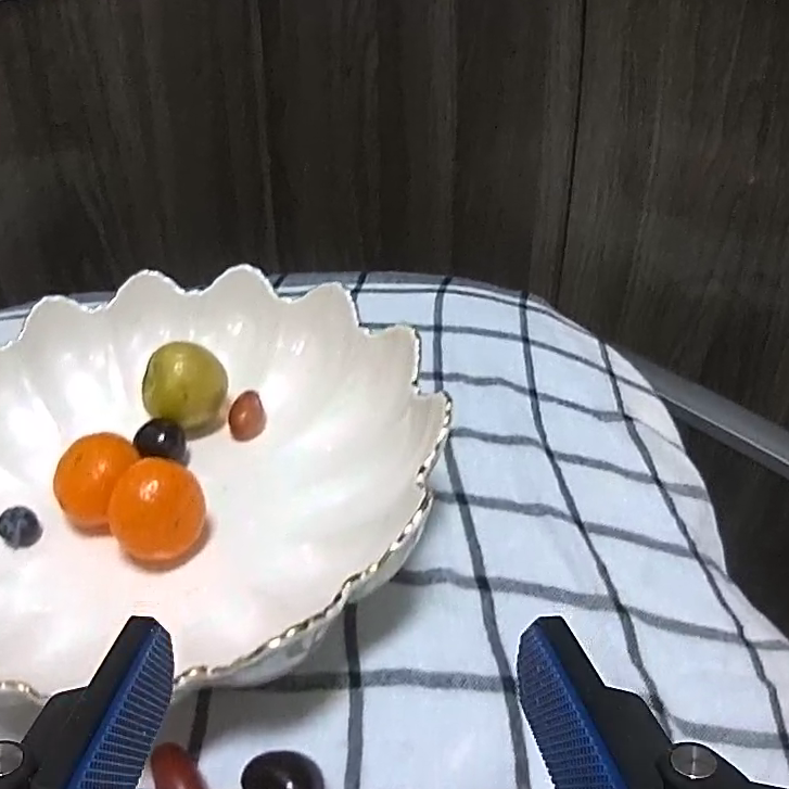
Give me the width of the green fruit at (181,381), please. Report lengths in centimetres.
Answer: 4.5 cm
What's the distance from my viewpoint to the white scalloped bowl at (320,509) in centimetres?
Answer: 31.7 cm
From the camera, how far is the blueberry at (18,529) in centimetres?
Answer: 29.7 cm
